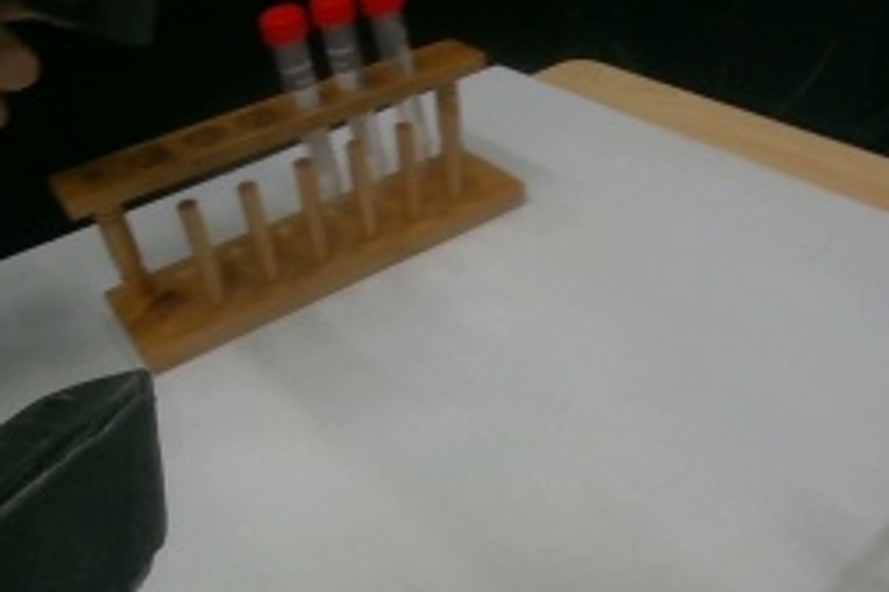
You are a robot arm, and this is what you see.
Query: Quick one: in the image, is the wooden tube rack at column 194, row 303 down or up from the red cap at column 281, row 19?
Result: down
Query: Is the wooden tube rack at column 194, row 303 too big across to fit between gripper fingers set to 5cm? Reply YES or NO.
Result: YES
